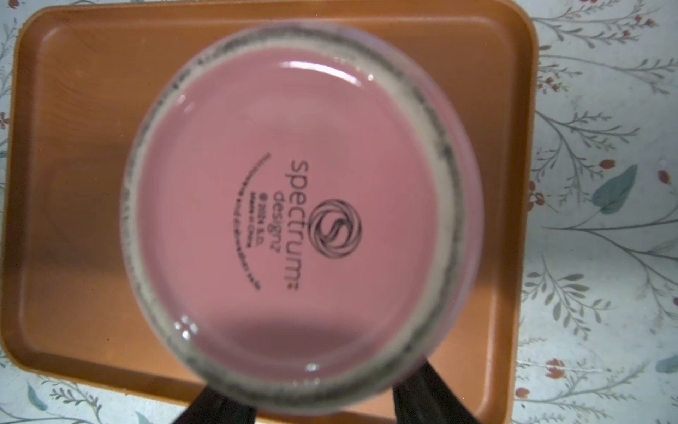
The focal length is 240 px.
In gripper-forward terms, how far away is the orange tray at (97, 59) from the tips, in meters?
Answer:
~0.162 m
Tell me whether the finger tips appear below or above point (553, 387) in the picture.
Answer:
above
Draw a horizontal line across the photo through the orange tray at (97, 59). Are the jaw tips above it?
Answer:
no
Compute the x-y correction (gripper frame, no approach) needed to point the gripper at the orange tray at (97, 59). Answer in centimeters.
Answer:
left 18.3 cm and up 10.1 cm
